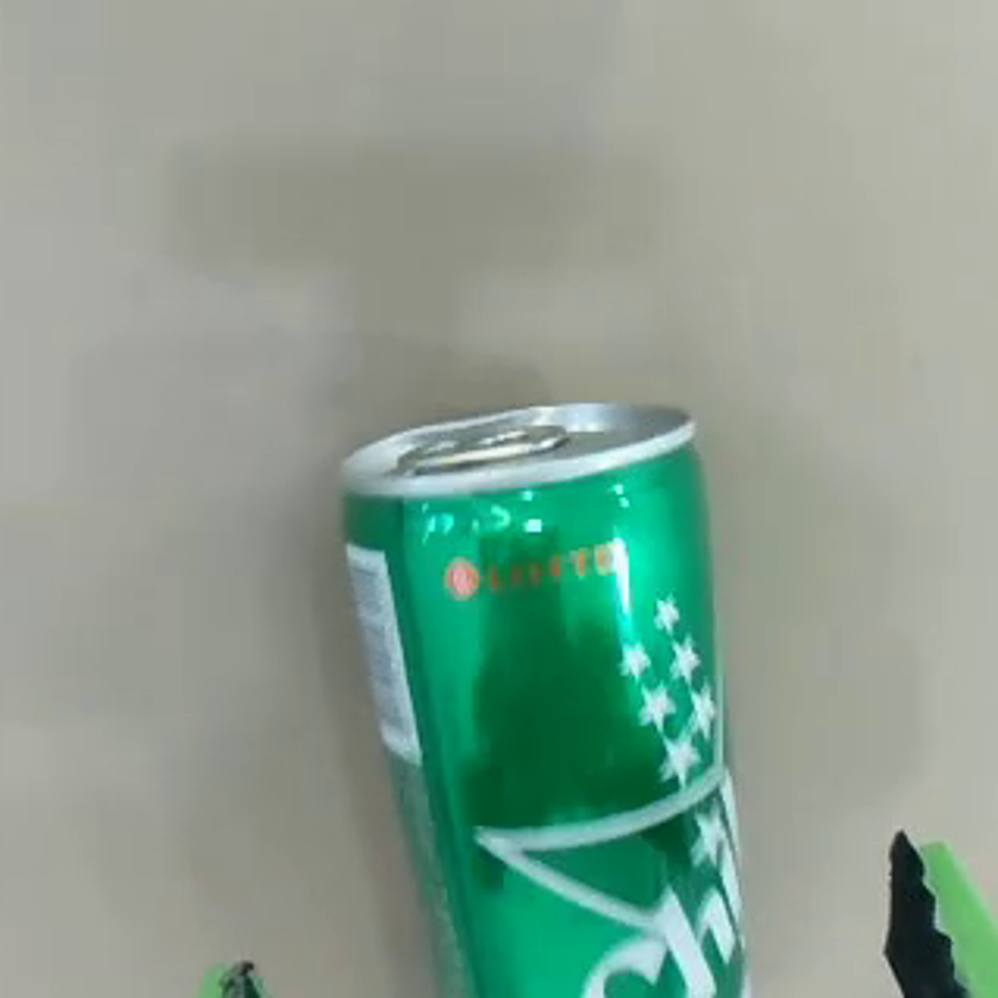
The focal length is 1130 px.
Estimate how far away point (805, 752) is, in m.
0.210
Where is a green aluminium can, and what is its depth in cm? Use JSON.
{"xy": [527, 542], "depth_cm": 13.6}
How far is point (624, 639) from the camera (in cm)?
14.2
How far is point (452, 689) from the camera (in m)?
0.144
